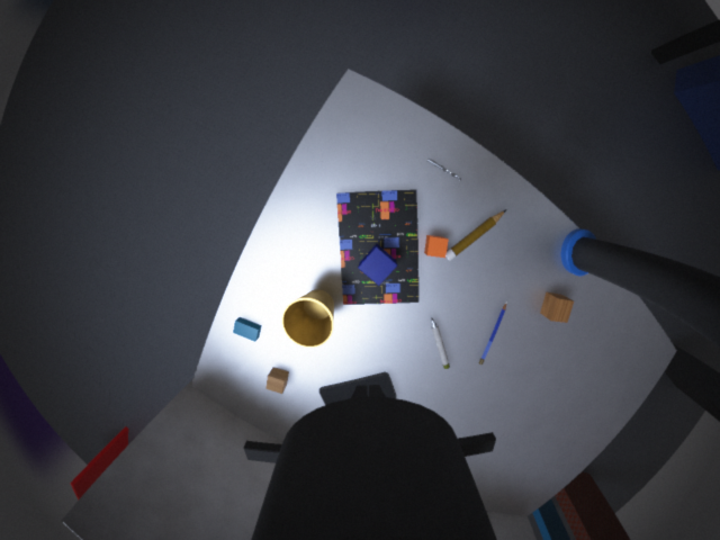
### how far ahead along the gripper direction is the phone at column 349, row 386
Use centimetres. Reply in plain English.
Only counting the approach direction, the phone at column 349, row 386 is forward of the fingertip plane by 33.6 cm.

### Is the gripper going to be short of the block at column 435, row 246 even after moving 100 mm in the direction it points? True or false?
True

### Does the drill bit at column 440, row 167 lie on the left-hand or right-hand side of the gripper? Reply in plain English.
In this image, the drill bit at column 440, row 167 sits on the gripper's right.

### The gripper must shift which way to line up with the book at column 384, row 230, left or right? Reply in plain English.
To bring the tool in line with the book at column 384, row 230, nudge it right.

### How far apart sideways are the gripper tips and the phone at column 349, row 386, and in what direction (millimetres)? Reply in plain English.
Measured left/right from the fingertips, the phone at column 349, row 386 sits 28 mm to the left.

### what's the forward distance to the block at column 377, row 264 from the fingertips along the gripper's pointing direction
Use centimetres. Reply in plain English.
For the fingertips to be even with the block at column 377, row 264, the arm must advance 28.1 cm.

